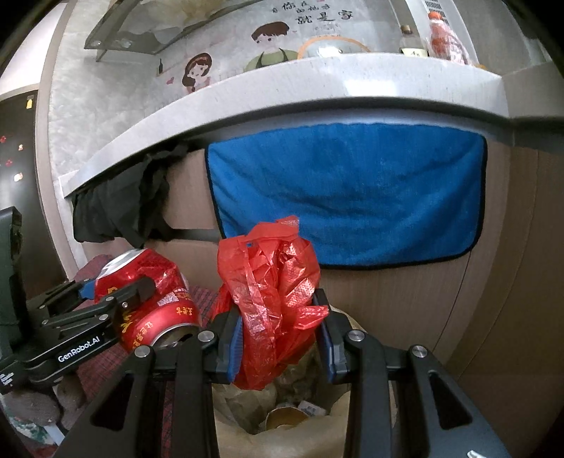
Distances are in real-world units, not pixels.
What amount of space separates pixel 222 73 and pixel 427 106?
0.924m

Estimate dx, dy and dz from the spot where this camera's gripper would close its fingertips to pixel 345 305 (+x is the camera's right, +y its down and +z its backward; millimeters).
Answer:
(96, 63, -173)

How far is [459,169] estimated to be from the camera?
0.547ft

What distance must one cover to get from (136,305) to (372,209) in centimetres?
24.5

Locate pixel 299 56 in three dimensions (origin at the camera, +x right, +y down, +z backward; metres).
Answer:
(0.073, -0.691, -0.605)

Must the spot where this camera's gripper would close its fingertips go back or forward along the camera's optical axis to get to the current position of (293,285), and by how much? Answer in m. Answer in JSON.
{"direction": "back", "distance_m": 0.028}

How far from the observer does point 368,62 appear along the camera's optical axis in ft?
0.487

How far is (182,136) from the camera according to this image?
10.70 inches

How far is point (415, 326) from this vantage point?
27.4 centimetres

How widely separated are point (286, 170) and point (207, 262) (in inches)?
8.86

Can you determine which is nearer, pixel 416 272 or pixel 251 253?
pixel 251 253

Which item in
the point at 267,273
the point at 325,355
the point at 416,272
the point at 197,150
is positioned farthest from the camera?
the point at 197,150

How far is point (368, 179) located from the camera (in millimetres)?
211

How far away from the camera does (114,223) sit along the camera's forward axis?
357 mm

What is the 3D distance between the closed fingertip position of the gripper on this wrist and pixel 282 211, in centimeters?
15.2

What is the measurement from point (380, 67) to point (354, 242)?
20.1 centimetres

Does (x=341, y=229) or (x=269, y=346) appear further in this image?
(x=341, y=229)

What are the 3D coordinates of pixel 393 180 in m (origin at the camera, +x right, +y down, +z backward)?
(0.120, -0.062, -0.202)

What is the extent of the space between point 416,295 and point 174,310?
0.962ft

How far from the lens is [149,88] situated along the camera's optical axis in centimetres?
87.1

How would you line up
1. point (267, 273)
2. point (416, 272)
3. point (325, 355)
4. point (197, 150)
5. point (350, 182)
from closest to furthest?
point (325, 355), point (267, 273), point (350, 182), point (416, 272), point (197, 150)

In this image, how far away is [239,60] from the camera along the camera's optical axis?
0.685 meters

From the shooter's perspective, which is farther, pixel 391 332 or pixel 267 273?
pixel 391 332

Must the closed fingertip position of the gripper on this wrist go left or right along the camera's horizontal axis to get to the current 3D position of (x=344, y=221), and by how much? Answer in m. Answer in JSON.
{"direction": "right", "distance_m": 0.073}

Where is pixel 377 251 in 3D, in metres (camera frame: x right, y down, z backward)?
(0.114, 0.015, -0.238)

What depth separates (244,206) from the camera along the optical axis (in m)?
0.274

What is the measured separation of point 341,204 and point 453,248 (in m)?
0.155
